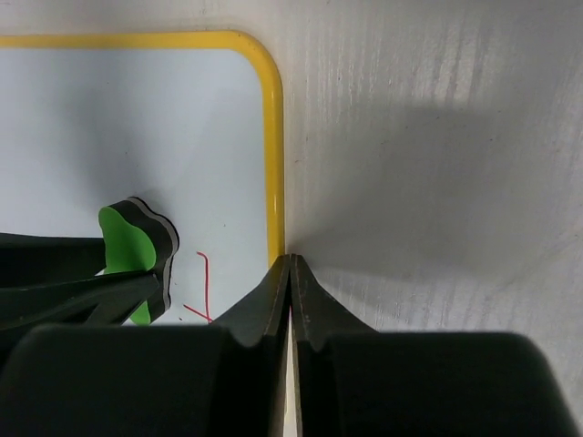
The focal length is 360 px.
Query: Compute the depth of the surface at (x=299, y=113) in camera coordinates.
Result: 12.2 cm
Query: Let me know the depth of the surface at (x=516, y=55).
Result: 8.6 cm
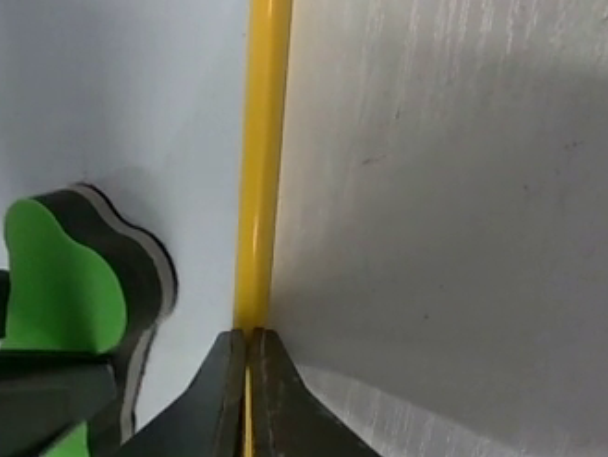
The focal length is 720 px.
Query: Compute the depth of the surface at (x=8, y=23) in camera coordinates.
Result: 17.0 cm
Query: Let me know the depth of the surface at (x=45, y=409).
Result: 14.5 cm
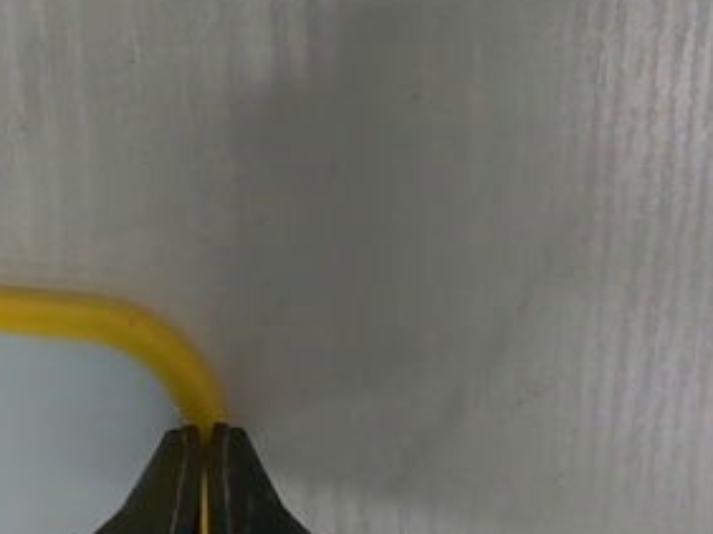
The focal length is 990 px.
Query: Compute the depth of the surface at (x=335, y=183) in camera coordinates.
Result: 13.5 cm
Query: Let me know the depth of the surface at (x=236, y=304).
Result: 14.2 cm
